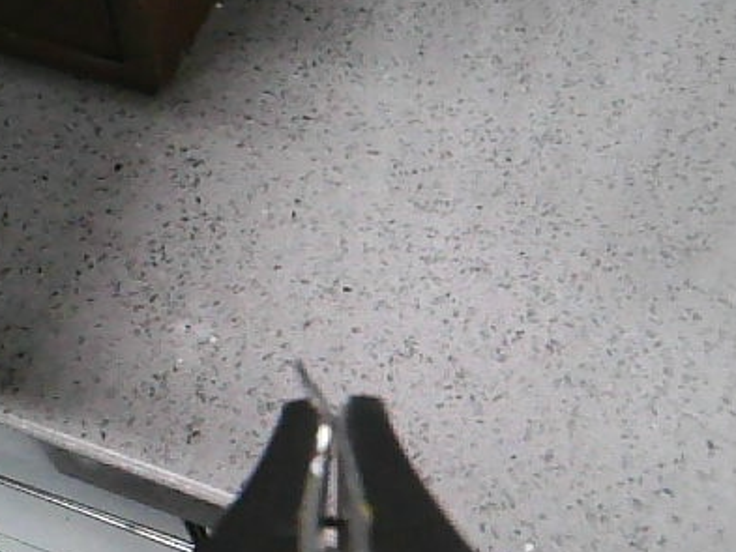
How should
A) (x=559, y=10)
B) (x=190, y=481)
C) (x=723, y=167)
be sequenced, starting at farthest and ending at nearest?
(x=559, y=10), (x=723, y=167), (x=190, y=481)

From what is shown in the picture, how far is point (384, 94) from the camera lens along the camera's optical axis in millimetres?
329

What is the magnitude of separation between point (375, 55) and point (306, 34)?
0.028 meters

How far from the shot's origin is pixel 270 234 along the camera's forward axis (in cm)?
29.9

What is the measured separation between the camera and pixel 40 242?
0.294 meters

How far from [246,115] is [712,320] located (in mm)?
169

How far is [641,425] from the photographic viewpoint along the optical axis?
27.3 cm

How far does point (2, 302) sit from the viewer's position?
28.4 cm

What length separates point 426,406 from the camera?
274mm

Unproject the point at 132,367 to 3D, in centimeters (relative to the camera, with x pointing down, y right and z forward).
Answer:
(2.7, -7.1, 27.6)

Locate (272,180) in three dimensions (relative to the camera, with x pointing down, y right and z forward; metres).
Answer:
(-0.032, -0.032, 0.309)

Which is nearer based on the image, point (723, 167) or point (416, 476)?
point (416, 476)

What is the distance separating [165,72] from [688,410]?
0.668ft

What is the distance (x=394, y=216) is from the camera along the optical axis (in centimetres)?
30.5

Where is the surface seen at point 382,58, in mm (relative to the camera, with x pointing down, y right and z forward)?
(-81, 6, 337)

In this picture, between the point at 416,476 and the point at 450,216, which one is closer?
the point at 416,476

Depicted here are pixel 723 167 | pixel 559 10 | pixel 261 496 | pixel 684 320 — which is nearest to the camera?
pixel 261 496

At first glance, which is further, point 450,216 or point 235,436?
point 450,216

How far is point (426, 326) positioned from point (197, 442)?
7.7 cm

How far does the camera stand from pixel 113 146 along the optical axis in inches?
12.29

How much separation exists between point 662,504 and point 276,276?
5.13 inches

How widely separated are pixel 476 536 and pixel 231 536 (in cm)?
18.4

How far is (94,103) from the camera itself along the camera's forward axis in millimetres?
320
